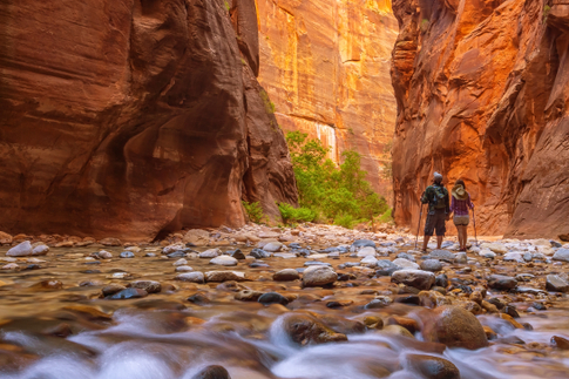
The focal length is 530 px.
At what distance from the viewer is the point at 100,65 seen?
27.6 feet

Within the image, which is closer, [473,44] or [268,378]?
[268,378]

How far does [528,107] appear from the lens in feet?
54.9

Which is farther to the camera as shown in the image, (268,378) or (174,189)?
(174,189)

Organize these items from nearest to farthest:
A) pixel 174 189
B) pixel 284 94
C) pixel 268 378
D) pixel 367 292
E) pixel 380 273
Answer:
pixel 268 378, pixel 367 292, pixel 380 273, pixel 174 189, pixel 284 94

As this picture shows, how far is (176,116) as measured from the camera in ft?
33.0

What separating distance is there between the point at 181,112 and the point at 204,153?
1.20 metres

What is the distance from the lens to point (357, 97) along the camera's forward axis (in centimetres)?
5317

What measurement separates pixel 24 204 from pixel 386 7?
5538cm

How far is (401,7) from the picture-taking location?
29266 millimetres

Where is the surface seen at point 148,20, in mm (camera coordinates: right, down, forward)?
(-2048, -2623, 8910)

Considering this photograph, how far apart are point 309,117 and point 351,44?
10.4m

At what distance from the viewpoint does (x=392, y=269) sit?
508cm

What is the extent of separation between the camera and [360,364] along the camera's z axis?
7.62ft

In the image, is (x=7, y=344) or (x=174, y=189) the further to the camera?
(x=174, y=189)

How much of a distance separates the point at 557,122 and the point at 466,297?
1357cm

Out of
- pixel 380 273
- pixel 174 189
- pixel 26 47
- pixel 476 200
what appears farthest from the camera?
pixel 476 200

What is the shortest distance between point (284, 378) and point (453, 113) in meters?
20.7

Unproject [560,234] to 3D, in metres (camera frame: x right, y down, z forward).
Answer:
(7.46, 1.19, 13.21)

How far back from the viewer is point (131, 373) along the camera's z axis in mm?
2098

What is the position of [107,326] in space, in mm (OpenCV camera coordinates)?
(-856, 689, 2736)

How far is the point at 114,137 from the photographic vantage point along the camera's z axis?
9.09 m

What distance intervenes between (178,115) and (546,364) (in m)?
8.58
